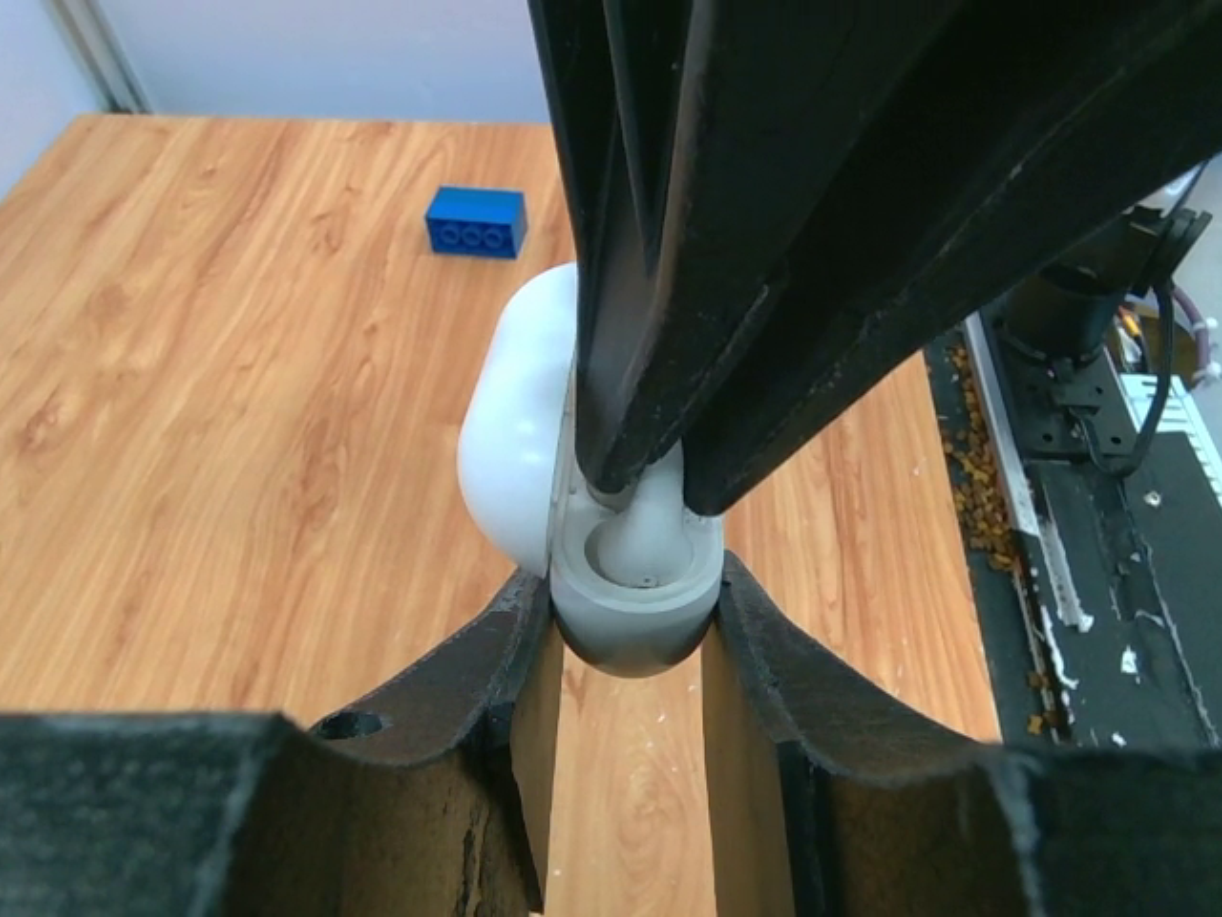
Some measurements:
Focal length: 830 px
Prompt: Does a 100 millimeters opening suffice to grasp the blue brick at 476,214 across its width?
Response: Yes.

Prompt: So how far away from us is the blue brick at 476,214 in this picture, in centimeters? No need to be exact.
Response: Somewhere near 58 centimeters.

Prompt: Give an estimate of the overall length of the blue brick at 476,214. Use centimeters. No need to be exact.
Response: About 7 centimeters, I think.

